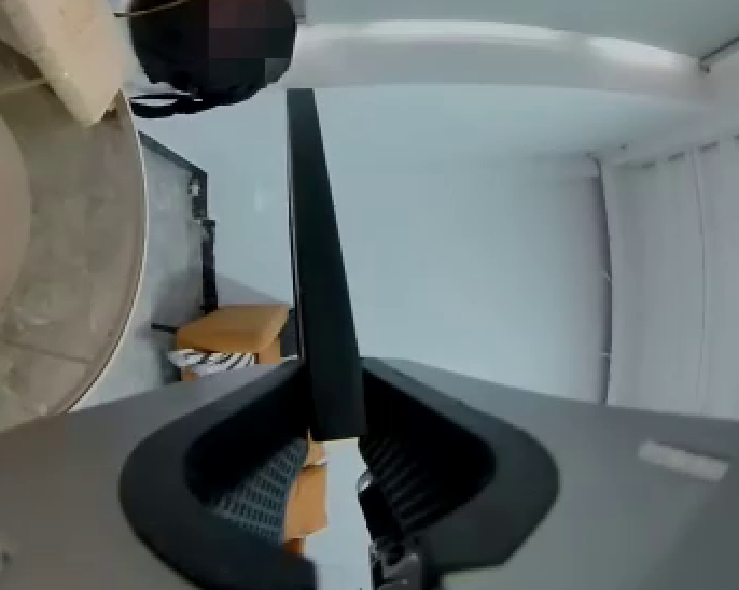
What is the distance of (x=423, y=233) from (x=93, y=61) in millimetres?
1722

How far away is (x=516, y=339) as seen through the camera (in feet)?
6.568

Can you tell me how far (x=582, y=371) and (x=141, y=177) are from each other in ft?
8.451

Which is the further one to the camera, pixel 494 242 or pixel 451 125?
pixel 494 242

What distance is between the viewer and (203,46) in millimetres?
450

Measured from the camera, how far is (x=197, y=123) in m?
0.911

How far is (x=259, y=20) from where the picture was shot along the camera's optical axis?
0.476 meters

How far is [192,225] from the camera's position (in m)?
1.633

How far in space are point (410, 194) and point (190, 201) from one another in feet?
4.151

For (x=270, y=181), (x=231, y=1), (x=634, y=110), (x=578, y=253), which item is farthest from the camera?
(x=578, y=253)

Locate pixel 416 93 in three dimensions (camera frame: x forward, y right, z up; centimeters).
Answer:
(85.5, 15.7, 60.2)

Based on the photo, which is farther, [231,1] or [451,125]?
[451,125]

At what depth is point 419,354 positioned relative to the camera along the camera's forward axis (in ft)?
6.451

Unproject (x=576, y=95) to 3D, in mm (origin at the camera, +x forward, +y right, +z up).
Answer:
(890, 744, 641)

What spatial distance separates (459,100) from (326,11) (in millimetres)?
510

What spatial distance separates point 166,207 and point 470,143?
1.518 m

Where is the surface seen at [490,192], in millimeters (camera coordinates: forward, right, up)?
(1835, 737, 587)

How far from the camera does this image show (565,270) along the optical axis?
6.431 ft

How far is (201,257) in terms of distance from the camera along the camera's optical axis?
175.3 centimetres

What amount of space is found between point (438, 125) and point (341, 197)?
772 mm

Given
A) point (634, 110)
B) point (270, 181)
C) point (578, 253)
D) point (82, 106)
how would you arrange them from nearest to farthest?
point (82, 106) < point (634, 110) < point (270, 181) < point (578, 253)

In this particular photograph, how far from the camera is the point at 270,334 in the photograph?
1.419 meters

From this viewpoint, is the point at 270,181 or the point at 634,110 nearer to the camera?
the point at 634,110
